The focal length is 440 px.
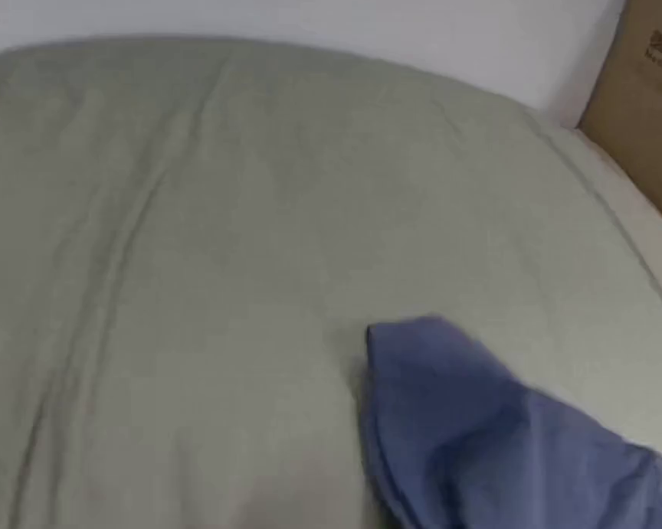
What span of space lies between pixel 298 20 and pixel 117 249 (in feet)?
2.00

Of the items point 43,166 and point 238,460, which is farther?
point 43,166

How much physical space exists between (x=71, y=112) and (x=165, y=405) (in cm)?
31.8

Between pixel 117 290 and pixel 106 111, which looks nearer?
pixel 117 290

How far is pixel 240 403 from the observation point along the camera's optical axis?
166 millimetres

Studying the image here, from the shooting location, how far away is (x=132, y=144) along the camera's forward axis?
1.003 feet

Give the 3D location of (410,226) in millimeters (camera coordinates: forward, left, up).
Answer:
(305, -55, 27)

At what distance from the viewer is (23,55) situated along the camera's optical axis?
0.49 meters

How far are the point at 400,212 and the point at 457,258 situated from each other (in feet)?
0.17

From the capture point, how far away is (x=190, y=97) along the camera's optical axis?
400mm

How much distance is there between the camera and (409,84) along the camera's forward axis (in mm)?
638

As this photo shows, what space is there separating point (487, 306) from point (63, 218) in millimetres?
259

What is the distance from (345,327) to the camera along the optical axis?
8.45 inches

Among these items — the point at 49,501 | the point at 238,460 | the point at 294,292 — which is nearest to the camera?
the point at 49,501

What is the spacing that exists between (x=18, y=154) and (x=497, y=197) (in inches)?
15.89

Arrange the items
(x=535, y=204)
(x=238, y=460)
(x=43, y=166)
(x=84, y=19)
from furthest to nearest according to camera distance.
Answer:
(x=84, y=19) → (x=535, y=204) → (x=43, y=166) → (x=238, y=460)

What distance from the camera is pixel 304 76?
52.8 centimetres

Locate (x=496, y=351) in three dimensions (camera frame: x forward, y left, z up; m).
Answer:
(0.237, -0.094, -0.043)

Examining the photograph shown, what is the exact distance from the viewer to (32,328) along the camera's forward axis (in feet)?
0.53

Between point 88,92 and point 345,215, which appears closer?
point 345,215

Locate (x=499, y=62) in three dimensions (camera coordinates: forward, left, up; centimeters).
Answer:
(80.1, -35.3, 40.3)

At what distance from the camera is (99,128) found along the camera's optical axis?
320 millimetres

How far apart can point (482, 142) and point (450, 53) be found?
0.35 m
